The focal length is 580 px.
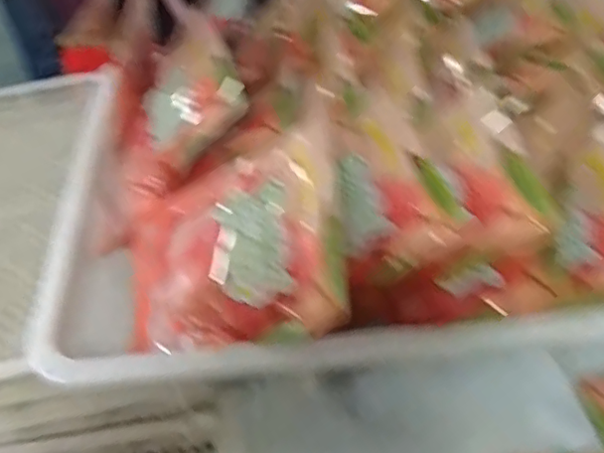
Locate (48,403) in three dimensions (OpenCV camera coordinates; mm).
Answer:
(-274, 192, 610)

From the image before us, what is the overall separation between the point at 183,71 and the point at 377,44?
209 mm

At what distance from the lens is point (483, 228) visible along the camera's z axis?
0.410m

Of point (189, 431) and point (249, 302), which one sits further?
point (189, 431)

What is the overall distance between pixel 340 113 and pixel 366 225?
0.451 ft

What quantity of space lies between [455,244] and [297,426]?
0.629 feet

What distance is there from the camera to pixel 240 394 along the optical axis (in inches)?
18.35

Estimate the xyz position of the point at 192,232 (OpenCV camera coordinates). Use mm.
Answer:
(-90, 5, 472)

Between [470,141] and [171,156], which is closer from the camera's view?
[470,141]

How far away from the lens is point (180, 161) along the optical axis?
506 mm

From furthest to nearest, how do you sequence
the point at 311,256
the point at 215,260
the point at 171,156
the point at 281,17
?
the point at 281,17 → the point at 171,156 → the point at 215,260 → the point at 311,256

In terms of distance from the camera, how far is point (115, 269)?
22.50 inches

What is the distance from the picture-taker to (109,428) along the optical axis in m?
0.662

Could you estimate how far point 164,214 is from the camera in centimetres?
51.3

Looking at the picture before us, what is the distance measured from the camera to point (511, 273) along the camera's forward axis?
416mm

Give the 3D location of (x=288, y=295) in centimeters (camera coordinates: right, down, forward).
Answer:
(-1.0, 4.9, 40.8)

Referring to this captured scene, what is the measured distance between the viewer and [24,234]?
2.306 ft

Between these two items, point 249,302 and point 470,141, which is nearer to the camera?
point 249,302

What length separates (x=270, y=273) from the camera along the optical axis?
414 mm

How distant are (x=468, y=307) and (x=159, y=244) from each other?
0.261m

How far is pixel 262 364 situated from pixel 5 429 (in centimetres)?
38.2

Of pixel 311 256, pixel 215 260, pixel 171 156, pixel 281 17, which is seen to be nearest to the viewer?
pixel 311 256

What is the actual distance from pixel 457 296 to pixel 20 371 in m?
0.431
